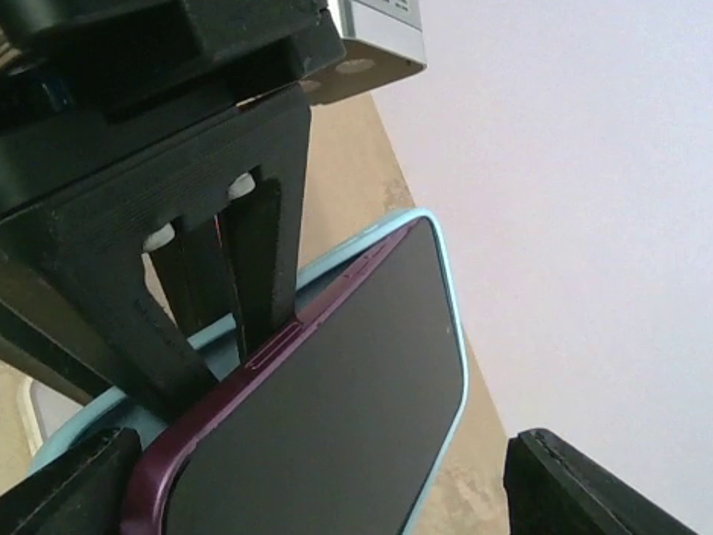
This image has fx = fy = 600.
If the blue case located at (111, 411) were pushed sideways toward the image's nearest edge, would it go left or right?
left
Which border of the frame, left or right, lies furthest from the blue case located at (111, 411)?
right
